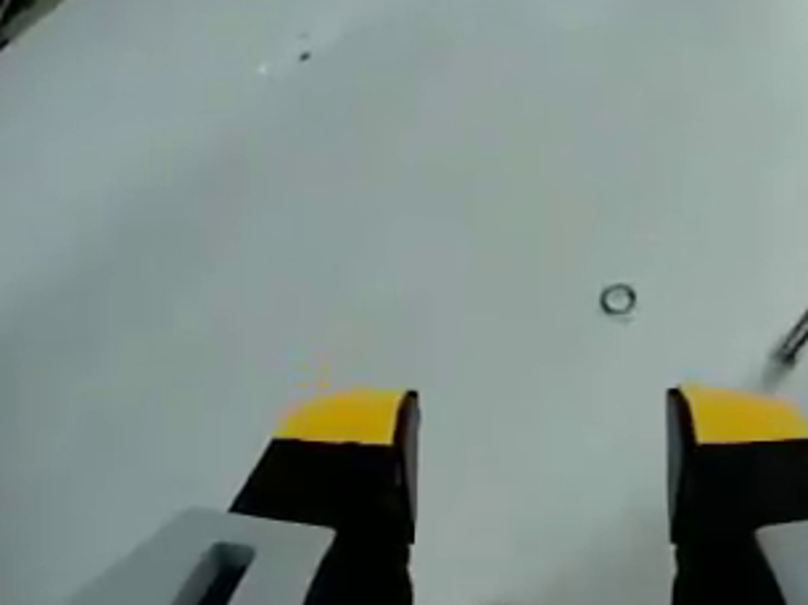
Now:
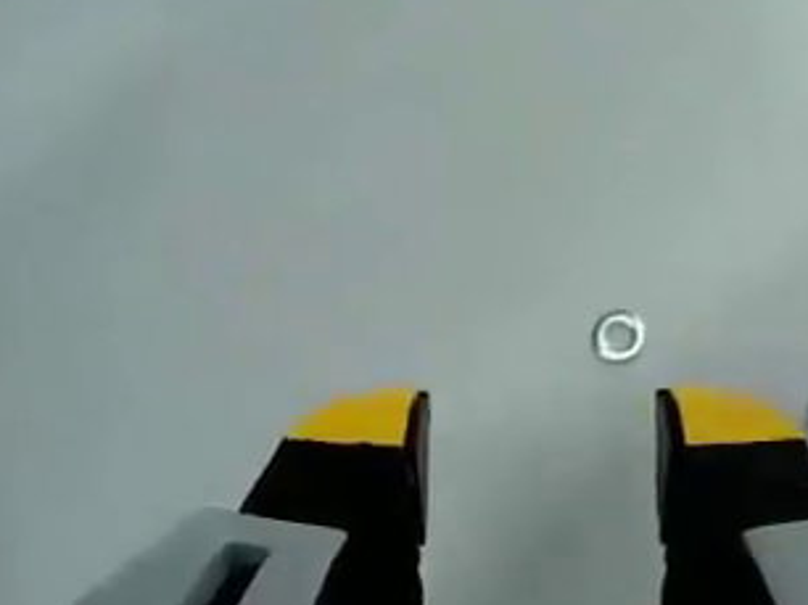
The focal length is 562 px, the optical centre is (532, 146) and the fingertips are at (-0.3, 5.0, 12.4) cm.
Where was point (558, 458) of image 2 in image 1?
[576, 393]
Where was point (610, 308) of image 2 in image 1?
[615, 283]
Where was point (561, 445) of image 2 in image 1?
[577, 383]
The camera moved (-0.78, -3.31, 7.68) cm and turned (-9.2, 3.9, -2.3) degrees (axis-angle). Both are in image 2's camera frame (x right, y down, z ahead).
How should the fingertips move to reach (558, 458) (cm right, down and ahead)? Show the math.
Same point in image 1: (576, 393)
Lens distortion: large, but it mostly cancels out here
Without the rotation = (576, 393) rotated by (9.2, -3.9, 2.3) degrees = (529, 292)
Parallax in y = 292 - 458 = -166 px
Pixels from centre = 292 - 146 = 146 px
Depth = (focal length · move down - pixels from centre · move ahead) / parallax = (562 · (-3.31) - 146 · 7.68) / (-166) = (-1860.22 - 1121.28) / (-166) = -2981.5 / (-166) = 18.0 cm
Right of the camera ≈ 0.9 cm
Down from the camera ≈ 11.2 cm
From the fingertips = (right, down, depth) - fingertips = (0.9, 11.2, 18.0) - (-0.3, 5.0, 12.4) = (1.2, 6.2, 5.6) cm
Between the fingers? no
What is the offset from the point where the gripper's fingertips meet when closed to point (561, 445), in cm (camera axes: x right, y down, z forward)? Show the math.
Same point in image 1: (577, 383)
Lens distortion: large, but it mostly cancels out here
Without the rotation = (577, 383) rotated by (9.2, -3.9, 2.3) degrees = (530, 283)
Parallax in y = 283 - 445 = -162 px
Pixels from centre = 283 - 146 = 137 px
Depth = (focal length · move down - pixels from centre · move ahead) / parallax = (562 · (-3.31) - 137 · 7.68) / (-162) = (-1860.22 - 1052.16) / (-162) = -2912.38 / (-162) = 18.0 cm
Right of the camera ≈ 1.0 cm
Down from the camera ≈ 10.6 cm
From the fingertips = (right, down, depth) - fingertips = (1.0, 10.6, 18.0) - (-0.3, 5.0, 12.4) = (1.3, 5.6, 5.6) cm
Between the fingers? no
